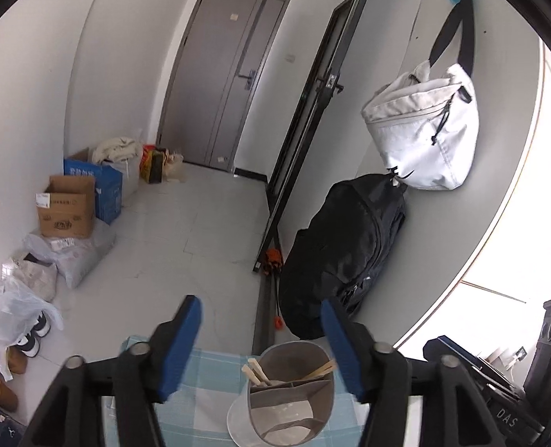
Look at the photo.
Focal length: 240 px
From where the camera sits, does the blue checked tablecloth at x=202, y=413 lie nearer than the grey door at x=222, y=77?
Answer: Yep.
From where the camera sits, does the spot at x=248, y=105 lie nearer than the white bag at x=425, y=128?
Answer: Nope.
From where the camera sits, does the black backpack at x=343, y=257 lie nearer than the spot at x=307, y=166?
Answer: Yep.
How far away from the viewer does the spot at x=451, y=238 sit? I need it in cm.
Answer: Seen from the camera, the spot at x=451, y=238 lies at a depth of 37.6 cm.
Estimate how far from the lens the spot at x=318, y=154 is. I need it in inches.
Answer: In this image, the depth of the spot at x=318, y=154 is roughly 47.5 in.
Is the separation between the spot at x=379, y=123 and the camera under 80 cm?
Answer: Yep.
